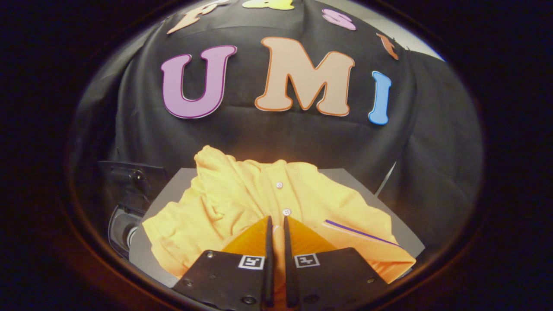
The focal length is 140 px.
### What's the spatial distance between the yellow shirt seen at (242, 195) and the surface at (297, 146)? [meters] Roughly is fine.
approx. 0.37m

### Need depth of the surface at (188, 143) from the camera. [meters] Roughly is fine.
approx. 0.44m

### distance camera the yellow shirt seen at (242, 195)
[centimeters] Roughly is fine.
approx. 16cm

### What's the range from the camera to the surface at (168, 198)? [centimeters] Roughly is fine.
approx. 17cm

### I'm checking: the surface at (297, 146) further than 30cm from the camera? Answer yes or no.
yes

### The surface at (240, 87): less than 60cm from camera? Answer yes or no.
yes

